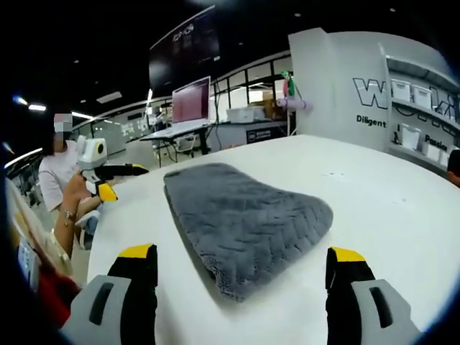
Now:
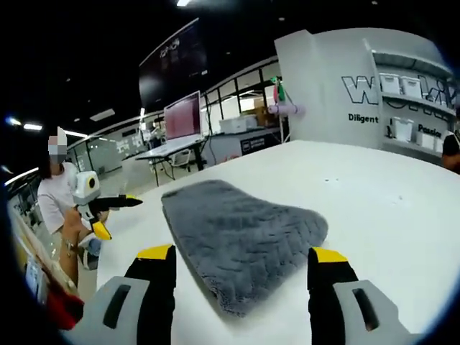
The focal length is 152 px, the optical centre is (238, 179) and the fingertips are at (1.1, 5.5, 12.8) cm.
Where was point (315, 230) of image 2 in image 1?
[321, 217]
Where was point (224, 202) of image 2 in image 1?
[228, 184]
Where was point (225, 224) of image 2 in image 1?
[228, 204]
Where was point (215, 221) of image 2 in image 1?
[217, 200]
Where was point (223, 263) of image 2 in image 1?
[225, 242]
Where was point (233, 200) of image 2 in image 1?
[237, 182]
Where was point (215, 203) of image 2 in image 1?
[219, 184]
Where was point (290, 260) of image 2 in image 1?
[295, 244]
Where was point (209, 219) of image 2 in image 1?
[212, 199]
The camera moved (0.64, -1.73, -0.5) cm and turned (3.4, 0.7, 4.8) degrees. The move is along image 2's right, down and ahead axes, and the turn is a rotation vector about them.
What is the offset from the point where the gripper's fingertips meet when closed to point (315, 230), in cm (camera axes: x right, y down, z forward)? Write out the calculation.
Match in image 1: (321, 217)
Lens distortion: too large to triangulate
Depth by eye ≈ 17.0 cm
Right of the camera ≈ 9.9 cm
Down from the camera ≈ 6.5 cm
Offset = (right, down, depth) − fingertips = (9.9, 6.5, 17.0) − (1.1, 5.5, 12.8) = (8.8, 1.0, 4.2) cm
Between the fingers? no
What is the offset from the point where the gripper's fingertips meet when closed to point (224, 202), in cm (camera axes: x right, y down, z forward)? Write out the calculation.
Match in image 1: (228, 184)
Lens distortion: small
With the camera's turn undone = (228, 184) rotated by (-3.4, -0.7, -4.8) degrees = (227, 194)
Shift in y = 194 − 202 = -8 px, too small to triangulate
Depth by eye ≈ 30.4 cm
Right of the camera = (x − centre x) × depth / focal length = (224 − 238) × 30.4 / 152 = -2.8 cm
Down from the camera = (y − centre y) × depth / focal length = (202 − 179) × 30.4 / 152 = 4.6 cm
Offset = (right, down, depth) − fingertips = (-2.8, 4.6, 30.4) − (1.1, 5.5, 12.8) = (-3.9, -0.9, 17.6) cm
Between the fingers? no
